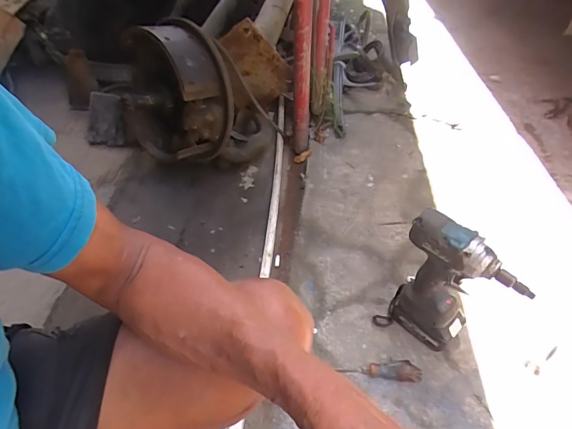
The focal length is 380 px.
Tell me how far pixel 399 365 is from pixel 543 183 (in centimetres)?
68.9

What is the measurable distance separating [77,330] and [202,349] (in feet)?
0.578

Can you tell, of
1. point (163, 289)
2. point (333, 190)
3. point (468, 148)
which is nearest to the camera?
point (163, 289)

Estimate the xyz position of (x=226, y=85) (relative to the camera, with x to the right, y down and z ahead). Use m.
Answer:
(-0.130, -0.282, 0.836)

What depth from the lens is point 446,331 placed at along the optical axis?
0.640 metres

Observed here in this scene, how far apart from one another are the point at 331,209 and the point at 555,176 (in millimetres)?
589

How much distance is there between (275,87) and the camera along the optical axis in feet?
3.104

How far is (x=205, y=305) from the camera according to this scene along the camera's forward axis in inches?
12.39

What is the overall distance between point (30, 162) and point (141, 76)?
2.455ft

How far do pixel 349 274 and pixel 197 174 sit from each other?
0.475 metres

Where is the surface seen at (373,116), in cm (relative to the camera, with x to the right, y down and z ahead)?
(26.4, -29.7, 115.8)

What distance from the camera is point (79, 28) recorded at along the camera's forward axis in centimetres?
119.4

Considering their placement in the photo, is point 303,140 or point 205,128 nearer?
point 205,128

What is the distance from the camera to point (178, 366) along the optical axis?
352mm

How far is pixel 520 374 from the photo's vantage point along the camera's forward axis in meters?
0.637

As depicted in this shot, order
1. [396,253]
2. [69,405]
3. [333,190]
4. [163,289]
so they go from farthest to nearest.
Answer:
[333,190] → [396,253] → [69,405] → [163,289]

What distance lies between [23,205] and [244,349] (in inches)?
6.98

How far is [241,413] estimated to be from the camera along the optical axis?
38.4 centimetres

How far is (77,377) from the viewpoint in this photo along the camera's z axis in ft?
1.222

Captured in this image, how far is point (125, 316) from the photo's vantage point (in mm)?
344

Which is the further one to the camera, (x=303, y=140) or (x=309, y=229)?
(x=303, y=140)

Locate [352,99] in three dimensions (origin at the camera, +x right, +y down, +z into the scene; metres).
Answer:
(0.212, -0.367, 1.216)
